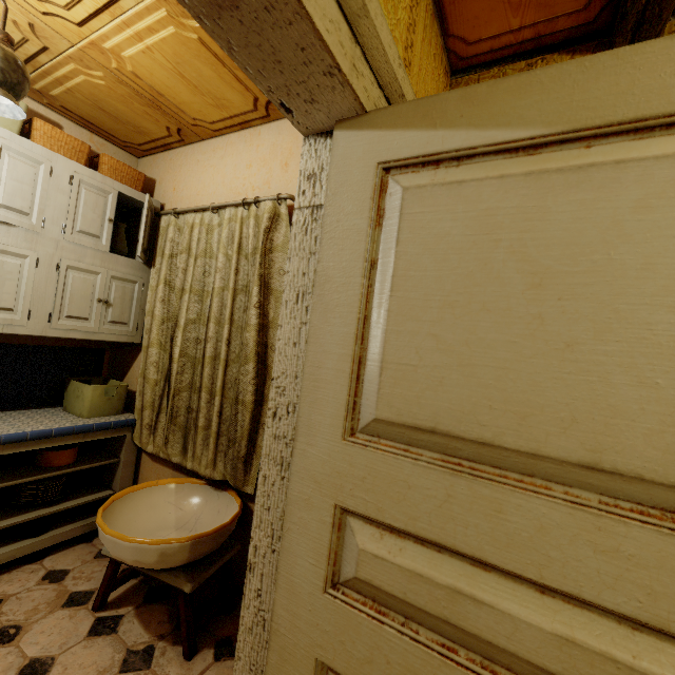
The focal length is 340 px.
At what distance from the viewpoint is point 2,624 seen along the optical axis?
1.61m

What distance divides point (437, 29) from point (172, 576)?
2699 mm

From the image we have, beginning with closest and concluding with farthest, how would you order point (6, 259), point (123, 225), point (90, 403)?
point (6, 259), point (90, 403), point (123, 225)

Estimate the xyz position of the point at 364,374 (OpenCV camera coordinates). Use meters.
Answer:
(0.07, 0.09, 0.83)

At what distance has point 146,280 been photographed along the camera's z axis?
103 inches

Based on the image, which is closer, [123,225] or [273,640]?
[273,640]

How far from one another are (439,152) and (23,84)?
1.66 meters

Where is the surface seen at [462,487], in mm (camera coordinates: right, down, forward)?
(254, 305, 686)

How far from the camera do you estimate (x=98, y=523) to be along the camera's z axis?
1.58m

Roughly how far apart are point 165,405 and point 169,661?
1364mm

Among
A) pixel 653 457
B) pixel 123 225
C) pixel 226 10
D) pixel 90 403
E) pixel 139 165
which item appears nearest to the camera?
pixel 653 457

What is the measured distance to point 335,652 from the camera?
78 cm

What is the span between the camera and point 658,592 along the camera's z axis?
0.54 meters

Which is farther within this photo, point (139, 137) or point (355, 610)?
point (139, 137)

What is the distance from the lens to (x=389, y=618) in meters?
0.75

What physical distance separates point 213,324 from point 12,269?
1.13 metres

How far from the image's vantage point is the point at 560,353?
625mm

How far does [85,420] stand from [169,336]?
0.76m

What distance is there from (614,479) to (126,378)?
10.1ft

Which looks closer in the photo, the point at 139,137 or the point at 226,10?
the point at 226,10

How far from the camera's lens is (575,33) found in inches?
55.1

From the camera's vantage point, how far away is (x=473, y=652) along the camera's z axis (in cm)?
67

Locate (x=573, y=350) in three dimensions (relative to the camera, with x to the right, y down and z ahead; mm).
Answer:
(431, 24, 617)
